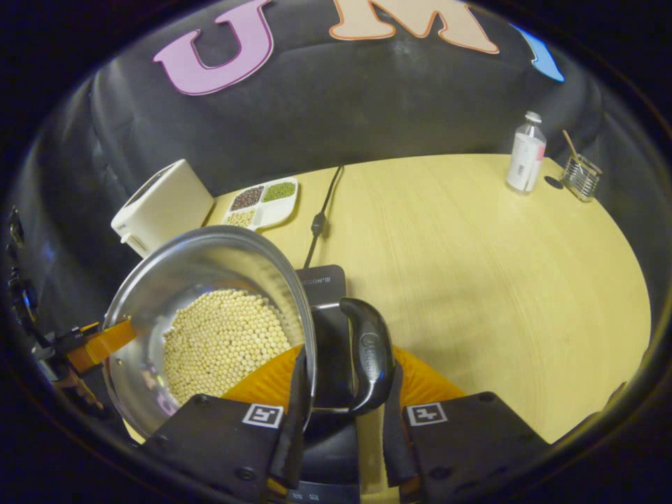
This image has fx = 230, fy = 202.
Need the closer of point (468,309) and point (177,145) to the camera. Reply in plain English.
Going with point (468,309).
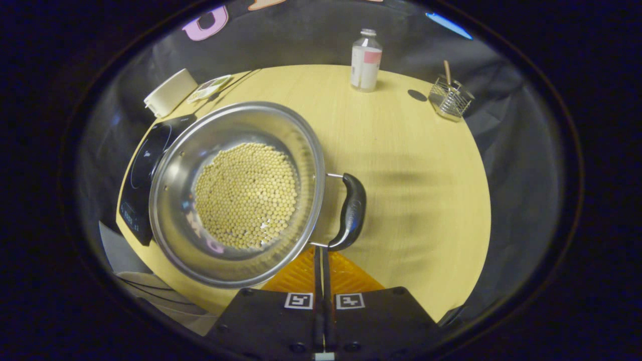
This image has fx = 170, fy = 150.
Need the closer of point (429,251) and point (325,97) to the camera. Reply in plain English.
Going with point (429,251).
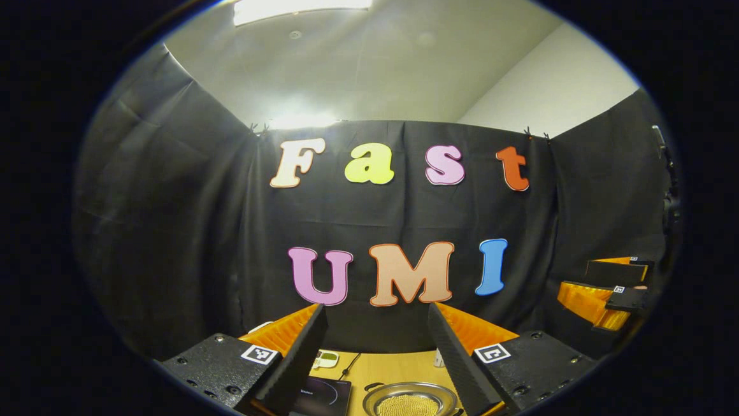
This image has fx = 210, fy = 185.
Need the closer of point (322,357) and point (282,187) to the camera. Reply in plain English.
Going with point (322,357).
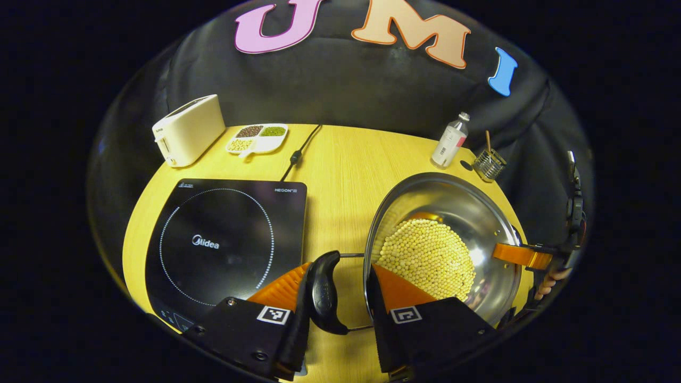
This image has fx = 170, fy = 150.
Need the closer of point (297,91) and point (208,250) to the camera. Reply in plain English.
Going with point (208,250).
